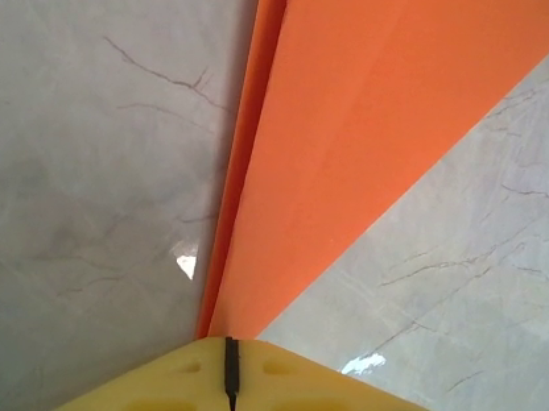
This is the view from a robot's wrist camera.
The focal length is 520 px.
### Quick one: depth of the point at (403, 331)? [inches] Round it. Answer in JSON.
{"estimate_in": 5}

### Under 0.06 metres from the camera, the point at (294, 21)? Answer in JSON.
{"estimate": false}

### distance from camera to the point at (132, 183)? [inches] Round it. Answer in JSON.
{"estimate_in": 3}

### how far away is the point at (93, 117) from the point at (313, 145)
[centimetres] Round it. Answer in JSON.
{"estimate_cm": 4}

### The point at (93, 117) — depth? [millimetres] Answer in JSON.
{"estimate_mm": 71}

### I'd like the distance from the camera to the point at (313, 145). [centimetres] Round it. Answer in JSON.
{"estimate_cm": 10}

